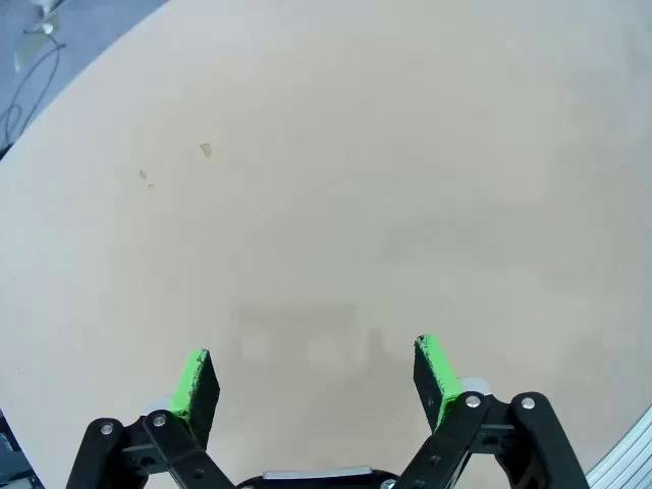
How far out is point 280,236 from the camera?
26.0 centimetres

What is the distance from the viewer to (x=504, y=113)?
0.252 metres

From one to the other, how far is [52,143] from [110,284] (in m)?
0.173

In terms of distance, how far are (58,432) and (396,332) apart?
1.107 feet

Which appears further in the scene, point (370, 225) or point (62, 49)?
point (62, 49)

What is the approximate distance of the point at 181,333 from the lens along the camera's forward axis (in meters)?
0.261

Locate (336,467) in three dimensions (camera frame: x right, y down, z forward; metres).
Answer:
(0.008, 0.159, 0.239)

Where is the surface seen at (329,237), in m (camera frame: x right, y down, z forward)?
(0.003, -0.008, 0.257)

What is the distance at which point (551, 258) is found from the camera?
9.43 inches

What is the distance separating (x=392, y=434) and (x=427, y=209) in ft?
0.532

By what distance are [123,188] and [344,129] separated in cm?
18.9

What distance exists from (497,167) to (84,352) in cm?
37.4

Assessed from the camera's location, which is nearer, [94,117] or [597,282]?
[597,282]

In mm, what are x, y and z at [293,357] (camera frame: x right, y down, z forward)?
(-22, 75, 251)

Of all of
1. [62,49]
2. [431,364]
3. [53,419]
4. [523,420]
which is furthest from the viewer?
[62,49]

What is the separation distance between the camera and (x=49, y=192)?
289 mm

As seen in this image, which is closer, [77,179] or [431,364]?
[431,364]

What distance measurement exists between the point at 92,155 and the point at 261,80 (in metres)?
0.171

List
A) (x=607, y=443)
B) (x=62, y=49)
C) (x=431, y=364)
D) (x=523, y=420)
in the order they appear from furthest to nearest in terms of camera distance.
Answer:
(x=62, y=49) > (x=607, y=443) > (x=431, y=364) > (x=523, y=420)

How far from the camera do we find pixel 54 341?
27.4 centimetres

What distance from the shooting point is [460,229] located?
24.8 centimetres

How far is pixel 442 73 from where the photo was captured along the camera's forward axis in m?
0.260

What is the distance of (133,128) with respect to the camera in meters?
0.282
